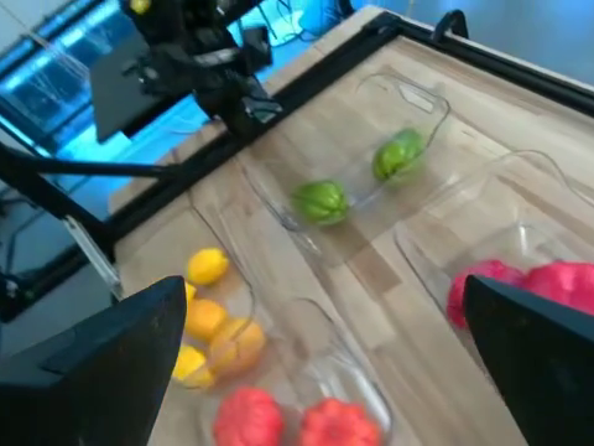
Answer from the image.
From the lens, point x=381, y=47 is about eighty-two centimetres away.
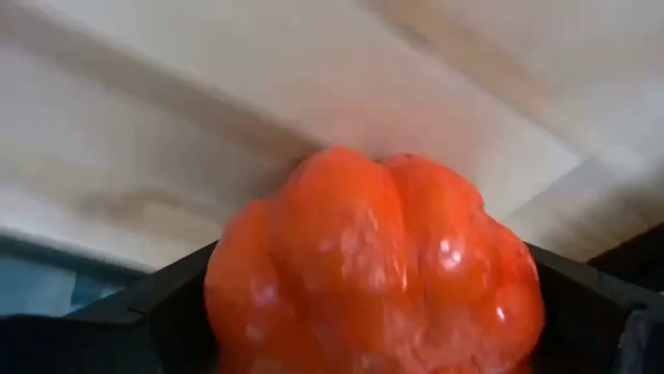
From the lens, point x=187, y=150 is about ten centimetres away.
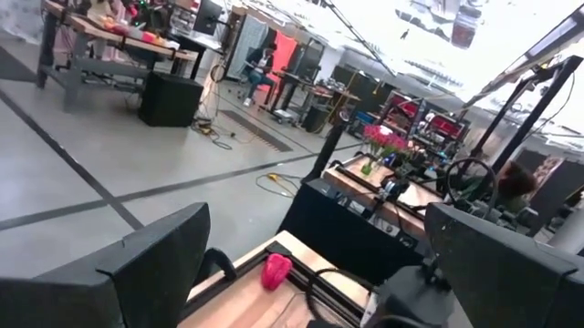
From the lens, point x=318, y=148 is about five hundred fifty-nine centimetres away.
